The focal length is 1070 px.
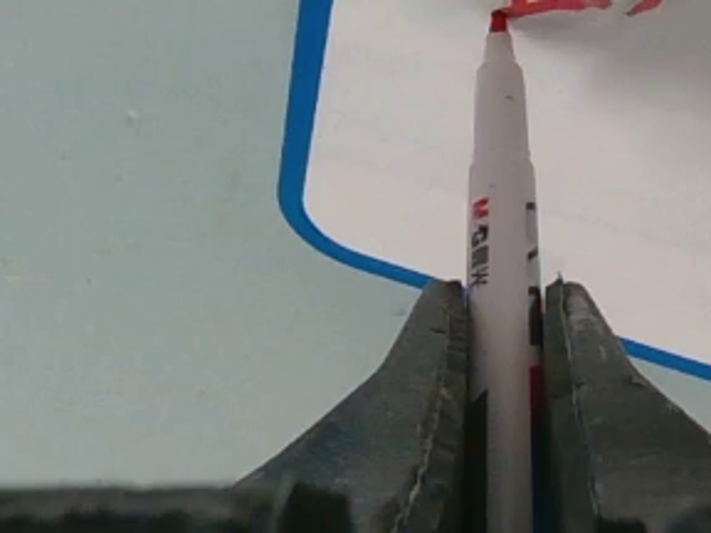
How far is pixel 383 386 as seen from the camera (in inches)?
4.11

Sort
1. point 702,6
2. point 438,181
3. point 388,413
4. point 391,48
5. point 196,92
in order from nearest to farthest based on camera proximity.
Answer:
point 388,413 < point 702,6 < point 391,48 < point 438,181 < point 196,92

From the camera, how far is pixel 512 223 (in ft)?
0.45

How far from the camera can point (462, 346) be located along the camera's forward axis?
11.3 centimetres

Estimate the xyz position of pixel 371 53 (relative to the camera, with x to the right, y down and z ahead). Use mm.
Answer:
(3, -38, 187)

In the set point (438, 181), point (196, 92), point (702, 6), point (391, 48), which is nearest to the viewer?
point (702, 6)

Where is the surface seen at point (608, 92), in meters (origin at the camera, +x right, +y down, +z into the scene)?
(0.044, -0.030, 0.178)

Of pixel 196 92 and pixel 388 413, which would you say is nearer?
pixel 388 413

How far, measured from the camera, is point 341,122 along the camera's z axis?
205mm

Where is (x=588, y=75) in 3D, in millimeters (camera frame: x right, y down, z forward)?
(40, -33, 176)

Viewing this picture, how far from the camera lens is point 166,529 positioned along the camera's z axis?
0.04 metres

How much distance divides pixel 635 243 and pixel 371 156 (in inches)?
2.20

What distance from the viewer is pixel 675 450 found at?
0.281 feet

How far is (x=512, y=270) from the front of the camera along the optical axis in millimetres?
133

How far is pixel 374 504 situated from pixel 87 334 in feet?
0.69

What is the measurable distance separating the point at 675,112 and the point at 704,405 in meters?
0.11

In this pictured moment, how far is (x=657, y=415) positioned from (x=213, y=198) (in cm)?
18.8

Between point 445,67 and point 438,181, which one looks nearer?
point 445,67

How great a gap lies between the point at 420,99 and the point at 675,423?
11.2cm

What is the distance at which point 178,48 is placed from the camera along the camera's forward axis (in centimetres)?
26.5

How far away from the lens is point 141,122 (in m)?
0.27
